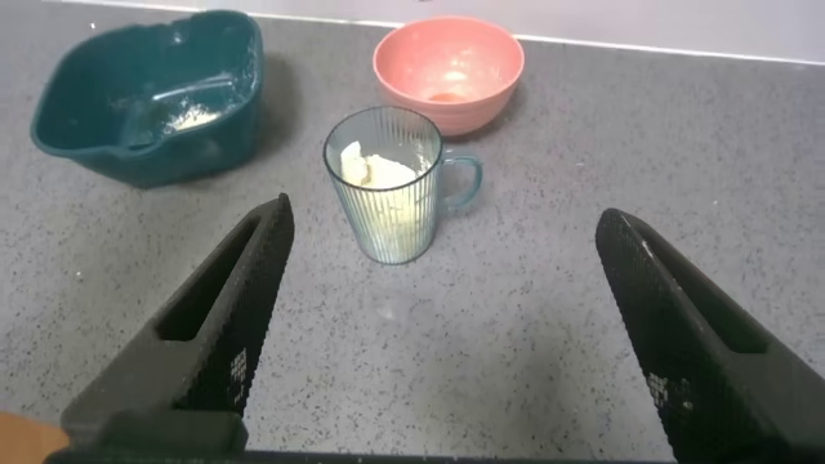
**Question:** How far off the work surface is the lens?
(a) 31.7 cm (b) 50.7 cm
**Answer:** (a)

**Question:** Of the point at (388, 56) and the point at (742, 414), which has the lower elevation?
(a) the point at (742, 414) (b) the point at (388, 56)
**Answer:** (b)

